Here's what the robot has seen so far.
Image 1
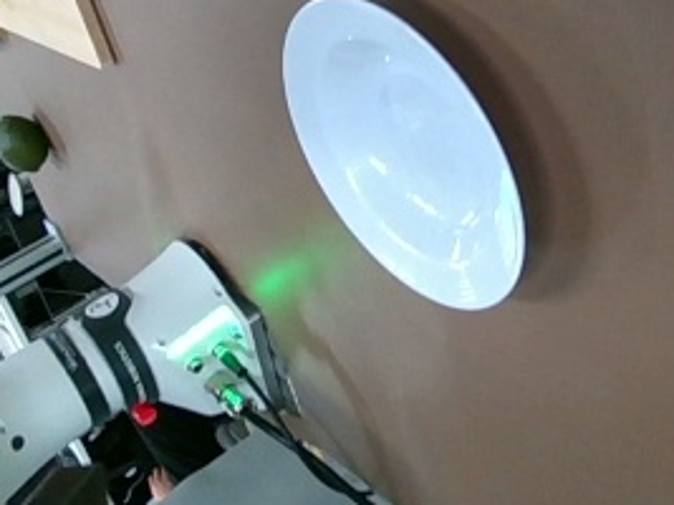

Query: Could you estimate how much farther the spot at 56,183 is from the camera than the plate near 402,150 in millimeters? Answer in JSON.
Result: {"value_mm": 885}
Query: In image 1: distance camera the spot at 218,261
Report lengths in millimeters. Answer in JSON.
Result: {"value_mm": 1109}
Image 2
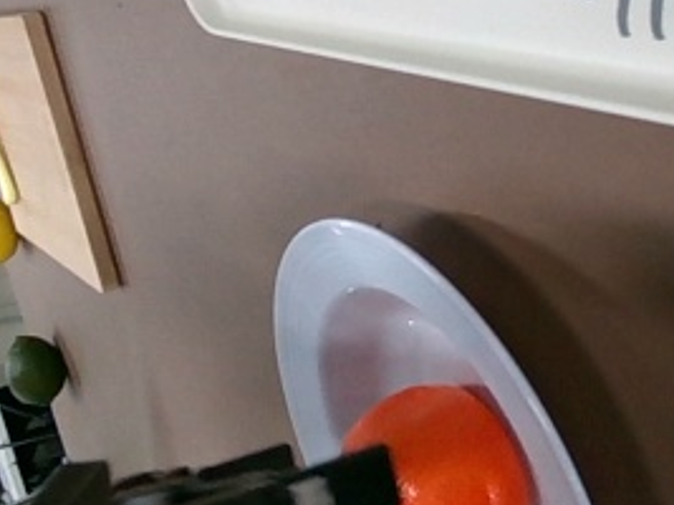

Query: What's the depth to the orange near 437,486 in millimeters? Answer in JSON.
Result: {"value_mm": 355}
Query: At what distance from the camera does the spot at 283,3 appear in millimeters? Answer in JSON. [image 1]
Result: {"value_mm": 688}
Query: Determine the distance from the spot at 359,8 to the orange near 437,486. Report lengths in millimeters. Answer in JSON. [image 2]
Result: {"value_mm": 177}
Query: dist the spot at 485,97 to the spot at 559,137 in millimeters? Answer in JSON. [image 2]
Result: {"value_mm": 36}
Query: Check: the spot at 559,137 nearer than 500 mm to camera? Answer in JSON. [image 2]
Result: {"value": true}
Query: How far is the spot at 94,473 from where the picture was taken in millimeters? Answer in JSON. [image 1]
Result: {"value_mm": 151}
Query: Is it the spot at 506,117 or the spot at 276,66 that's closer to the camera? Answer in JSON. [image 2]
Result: {"value": "spot at 506,117"}
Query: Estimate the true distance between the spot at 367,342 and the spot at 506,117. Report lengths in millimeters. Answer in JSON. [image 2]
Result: {"value_mm": 145}
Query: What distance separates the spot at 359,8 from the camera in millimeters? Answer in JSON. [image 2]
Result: {"value_mm": 368}
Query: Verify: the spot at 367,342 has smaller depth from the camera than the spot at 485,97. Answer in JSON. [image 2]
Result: {"value": false}
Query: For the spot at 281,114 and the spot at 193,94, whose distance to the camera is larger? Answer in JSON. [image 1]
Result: {"value": "spot at 193,94"}
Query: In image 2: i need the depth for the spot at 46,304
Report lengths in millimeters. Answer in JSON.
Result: {"value_mm": 1232}
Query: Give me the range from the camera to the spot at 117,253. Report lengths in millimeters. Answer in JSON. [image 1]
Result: {"value_mm": 1448}
